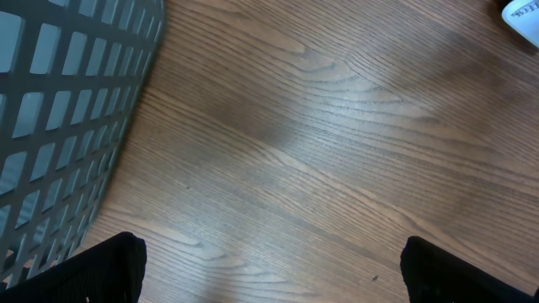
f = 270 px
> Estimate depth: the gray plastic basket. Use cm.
16.5
